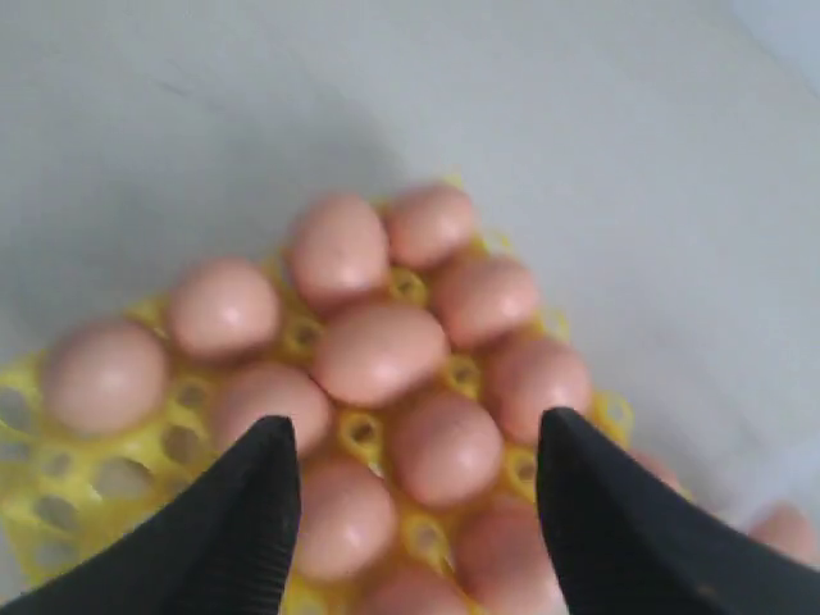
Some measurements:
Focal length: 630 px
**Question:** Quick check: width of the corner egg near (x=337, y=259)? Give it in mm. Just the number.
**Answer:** 42

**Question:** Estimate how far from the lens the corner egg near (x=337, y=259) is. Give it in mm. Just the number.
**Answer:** 248

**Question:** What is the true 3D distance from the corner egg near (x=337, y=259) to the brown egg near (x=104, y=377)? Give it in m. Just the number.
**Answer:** 0.092

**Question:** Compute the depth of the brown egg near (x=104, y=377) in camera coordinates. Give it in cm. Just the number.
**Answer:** 21.8

